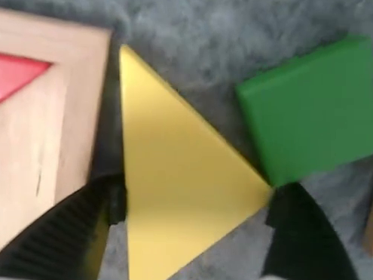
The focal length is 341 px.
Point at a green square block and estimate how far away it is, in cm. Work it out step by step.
Pixel: (315, 115)
Edges: (299, 57), (337, 165)
Size in the image = √((337 - 299)² + (165 - 57)²) = 114 px
Physical size ≈ 3.6 cm
Depth = focal length · physical size / size in the image = 341 · 3.6 / 114 = 10.8 cm
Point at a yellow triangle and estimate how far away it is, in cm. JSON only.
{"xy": [179, 191], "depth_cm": 11.1}
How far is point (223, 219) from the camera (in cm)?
11.5
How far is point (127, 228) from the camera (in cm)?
11.8
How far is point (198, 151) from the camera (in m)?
0.105
